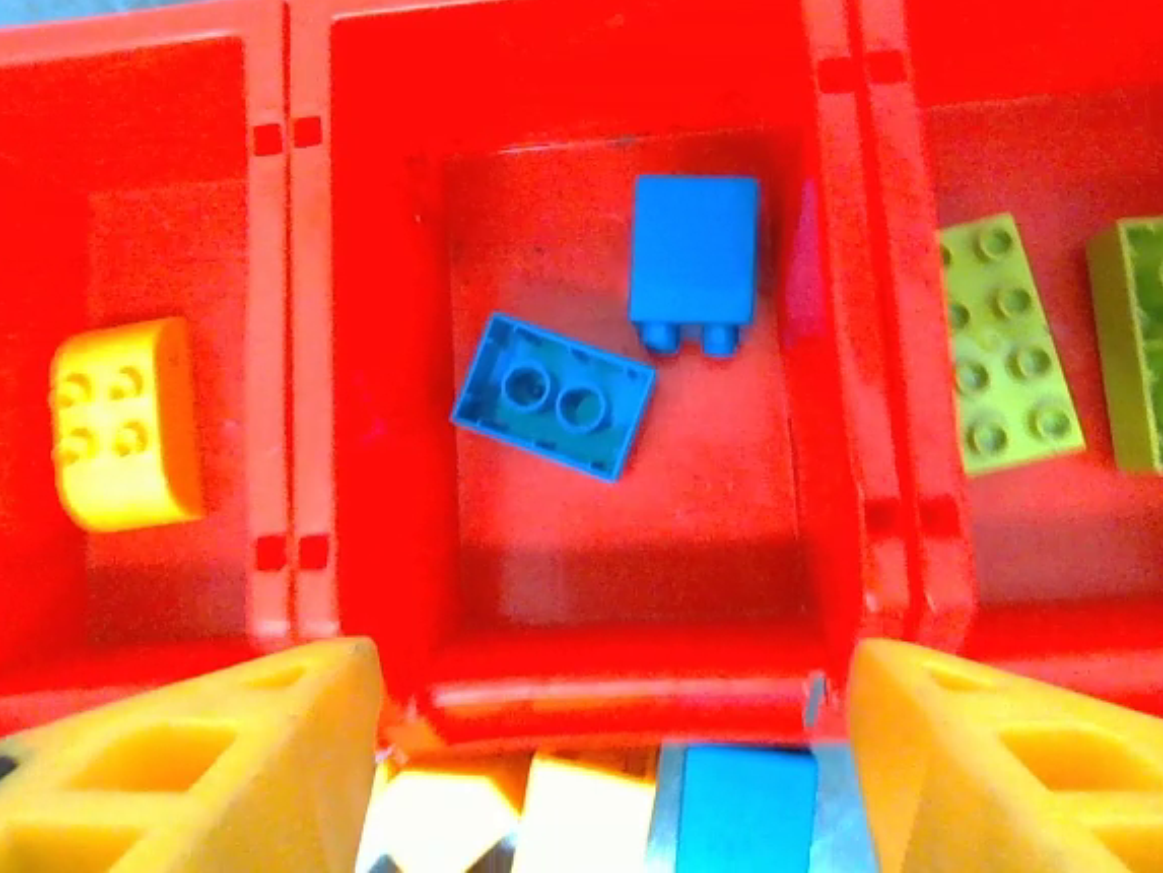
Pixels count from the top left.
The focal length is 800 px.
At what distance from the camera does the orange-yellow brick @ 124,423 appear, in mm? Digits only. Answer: 228
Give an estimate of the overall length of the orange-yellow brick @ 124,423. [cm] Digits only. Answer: 6.0
